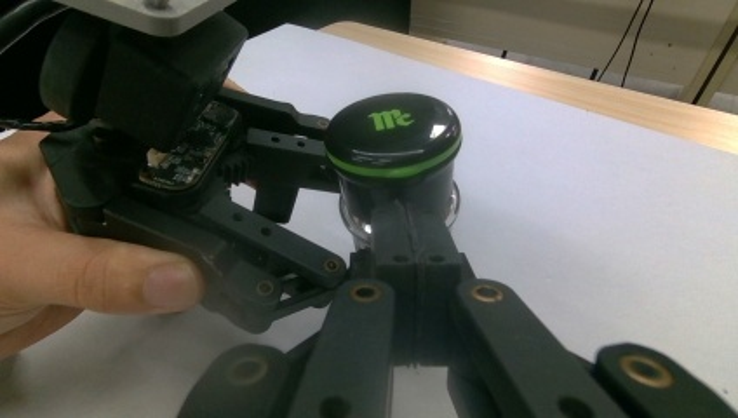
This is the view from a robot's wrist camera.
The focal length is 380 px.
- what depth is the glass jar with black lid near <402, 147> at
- 10.5 cm.
